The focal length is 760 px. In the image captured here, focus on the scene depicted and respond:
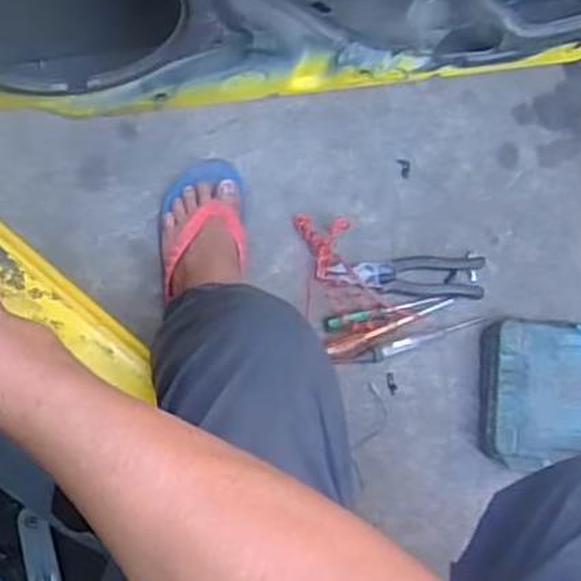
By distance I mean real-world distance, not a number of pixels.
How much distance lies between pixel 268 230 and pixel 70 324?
1.387 ft

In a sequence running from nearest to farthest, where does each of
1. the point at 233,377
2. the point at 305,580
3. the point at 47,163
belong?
1. the point at 305,580
2. the point at 233,377
3. the point at 47,163

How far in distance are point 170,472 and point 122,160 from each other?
2.405 feet

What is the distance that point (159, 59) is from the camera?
0.589m

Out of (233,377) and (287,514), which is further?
(233,377)

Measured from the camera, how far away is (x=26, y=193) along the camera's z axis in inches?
35.32

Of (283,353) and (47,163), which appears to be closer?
(283,353)

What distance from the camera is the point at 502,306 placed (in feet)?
3.454

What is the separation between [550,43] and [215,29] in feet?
1.040

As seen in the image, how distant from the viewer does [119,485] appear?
0.910 ft

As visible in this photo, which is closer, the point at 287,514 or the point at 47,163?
the point at 287,514

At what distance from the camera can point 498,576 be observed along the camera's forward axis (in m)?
0.548

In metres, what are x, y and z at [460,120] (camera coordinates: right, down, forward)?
(0.214, -0.214, 1.082)

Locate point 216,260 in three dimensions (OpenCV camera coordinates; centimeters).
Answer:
(-9.0, -3.1, 89.1)

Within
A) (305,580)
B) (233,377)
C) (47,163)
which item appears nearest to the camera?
(305,580)

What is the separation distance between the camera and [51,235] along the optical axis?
35.41 inches

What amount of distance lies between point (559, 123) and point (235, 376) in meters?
0.829

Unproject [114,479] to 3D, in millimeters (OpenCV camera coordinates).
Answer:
(-68, 72, 278)

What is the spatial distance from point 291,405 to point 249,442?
1.25 inches

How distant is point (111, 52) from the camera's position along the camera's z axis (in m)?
0.652

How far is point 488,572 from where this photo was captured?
1.863ft

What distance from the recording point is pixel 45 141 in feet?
3.070

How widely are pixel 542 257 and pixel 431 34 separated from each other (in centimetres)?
49.0
